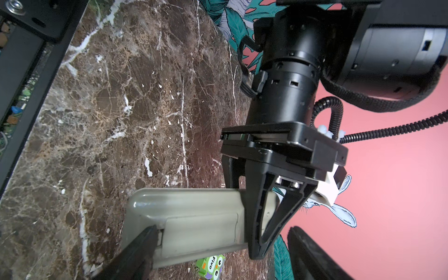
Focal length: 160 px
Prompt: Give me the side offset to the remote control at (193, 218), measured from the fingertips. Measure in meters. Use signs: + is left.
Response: 0.02

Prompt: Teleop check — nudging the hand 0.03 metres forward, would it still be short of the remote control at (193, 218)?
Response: no

